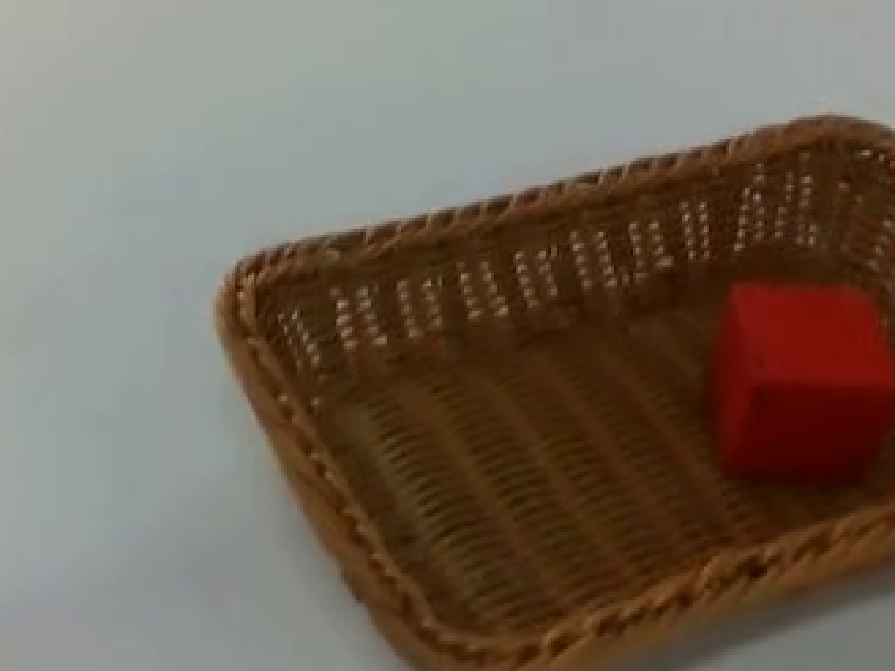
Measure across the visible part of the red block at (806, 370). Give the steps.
Actual size ~ 6.9 cm
Endpoints: (806, 285), (806, 481)
Size in pixels = 481 - 285 = 196 px
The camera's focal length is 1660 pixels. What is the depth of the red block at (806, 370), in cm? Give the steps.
Distance = focal length * actual size / size in pixels = 1660 * 6.9 / 196 = 58.4 cm
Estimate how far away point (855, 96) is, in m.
0.787
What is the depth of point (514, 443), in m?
0.605
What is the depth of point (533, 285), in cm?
63.3
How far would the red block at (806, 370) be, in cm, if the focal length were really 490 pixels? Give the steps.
Distance = focal length * actual size / size in pixels = 490 * 6.9 / 196 = 17.2 cm
